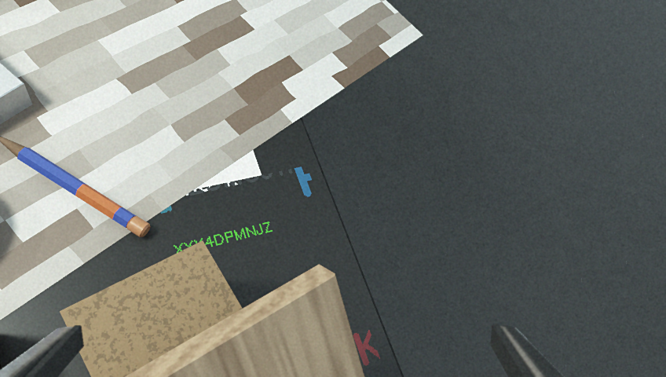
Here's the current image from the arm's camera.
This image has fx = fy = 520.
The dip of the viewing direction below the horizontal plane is 59°.
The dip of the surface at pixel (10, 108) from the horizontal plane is 90°.
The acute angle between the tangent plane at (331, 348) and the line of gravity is 49°.
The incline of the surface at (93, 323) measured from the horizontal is 0°.
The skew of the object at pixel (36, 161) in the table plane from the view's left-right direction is 29°.
